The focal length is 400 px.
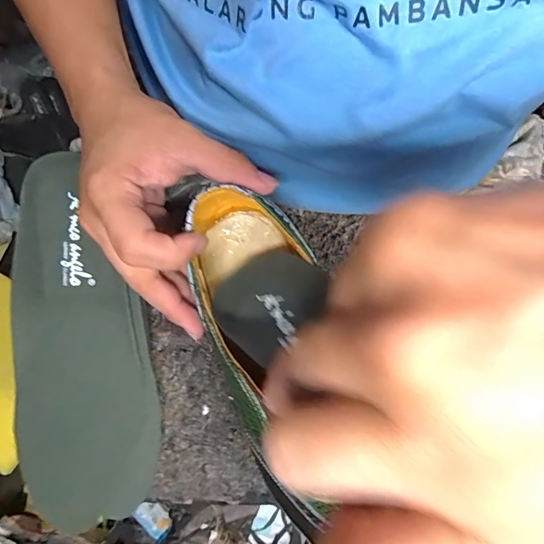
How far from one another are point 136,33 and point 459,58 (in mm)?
213

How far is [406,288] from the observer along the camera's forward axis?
0.086m

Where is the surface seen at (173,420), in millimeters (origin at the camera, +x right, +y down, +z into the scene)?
(-81, 123, 321)

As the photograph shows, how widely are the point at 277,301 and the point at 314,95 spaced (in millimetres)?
123

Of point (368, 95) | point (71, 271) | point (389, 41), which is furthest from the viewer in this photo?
point (71, 271)

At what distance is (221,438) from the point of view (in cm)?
31.8

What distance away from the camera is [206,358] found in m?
0.327

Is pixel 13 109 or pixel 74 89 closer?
pixel 74 89

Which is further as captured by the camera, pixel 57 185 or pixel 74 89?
pixel 57 185

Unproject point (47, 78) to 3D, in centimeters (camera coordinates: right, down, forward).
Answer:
(-45.6, -39.0, 83.0)

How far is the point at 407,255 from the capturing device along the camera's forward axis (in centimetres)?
8.9

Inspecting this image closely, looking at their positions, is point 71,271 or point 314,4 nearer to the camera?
point 314,4

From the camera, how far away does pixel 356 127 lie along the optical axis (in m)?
0.251

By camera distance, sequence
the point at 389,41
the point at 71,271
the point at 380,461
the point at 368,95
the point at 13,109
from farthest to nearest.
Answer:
1. the point at 13,109
2. the point at 71,271
3. the point at 368,95
4. the point at 389,41
5. the point at 380,461

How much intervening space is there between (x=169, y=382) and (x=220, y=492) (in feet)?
0.321

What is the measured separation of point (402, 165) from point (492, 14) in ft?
0.301

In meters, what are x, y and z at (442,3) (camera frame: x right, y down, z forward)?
(0.086, -0.136, 0.211)

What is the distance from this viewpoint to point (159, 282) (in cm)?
24.9

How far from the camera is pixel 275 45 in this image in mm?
232

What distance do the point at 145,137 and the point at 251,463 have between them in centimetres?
25.2

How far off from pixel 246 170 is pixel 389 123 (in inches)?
3.60

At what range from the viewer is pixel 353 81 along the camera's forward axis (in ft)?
0.770

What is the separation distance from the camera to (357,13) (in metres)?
0.210
